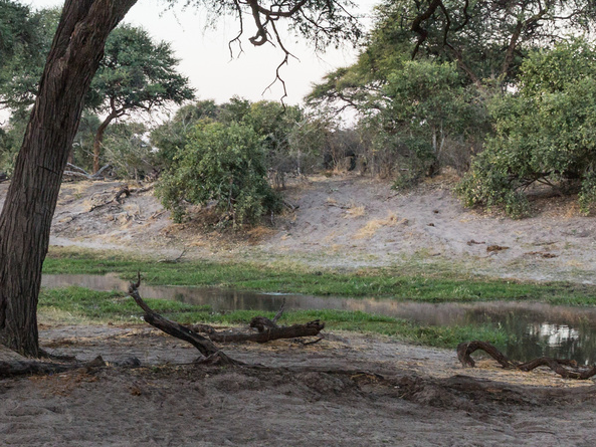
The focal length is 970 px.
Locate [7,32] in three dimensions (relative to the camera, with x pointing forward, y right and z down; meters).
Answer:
(33.56, -9.97, -6.49)

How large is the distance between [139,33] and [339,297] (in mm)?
25930

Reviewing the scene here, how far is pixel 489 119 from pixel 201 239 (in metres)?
9.34

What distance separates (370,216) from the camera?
28904 millimetres

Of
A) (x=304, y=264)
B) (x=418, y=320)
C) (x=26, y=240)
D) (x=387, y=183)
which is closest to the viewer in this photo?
(x=26, y=240)

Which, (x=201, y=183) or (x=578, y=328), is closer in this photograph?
(x=578, y=328)

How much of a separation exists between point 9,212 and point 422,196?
66.7 ft

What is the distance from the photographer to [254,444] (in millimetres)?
7228

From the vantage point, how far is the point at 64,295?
61.3 ft

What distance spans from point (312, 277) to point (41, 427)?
1659 centimetres

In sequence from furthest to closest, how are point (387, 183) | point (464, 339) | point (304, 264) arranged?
point (387, 183) → point (304, 264) → point (464, 339)

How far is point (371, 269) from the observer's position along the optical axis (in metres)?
25.0

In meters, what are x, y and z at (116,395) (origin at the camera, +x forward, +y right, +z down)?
(8.34, -1.59, 1.50)

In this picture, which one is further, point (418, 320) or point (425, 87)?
point (425, 87)

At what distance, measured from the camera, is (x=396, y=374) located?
10.7m

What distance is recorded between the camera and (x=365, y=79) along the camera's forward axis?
38.0 m

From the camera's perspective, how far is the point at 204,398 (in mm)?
8597

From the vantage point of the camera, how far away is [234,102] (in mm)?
36849

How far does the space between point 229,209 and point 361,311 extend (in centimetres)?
1196

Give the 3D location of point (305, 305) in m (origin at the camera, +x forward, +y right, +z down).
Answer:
(19.67, 0.13, 1.68)

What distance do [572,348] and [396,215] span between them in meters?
14.1

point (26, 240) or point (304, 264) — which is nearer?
point (26, 240)

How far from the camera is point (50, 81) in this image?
1038 centimetres
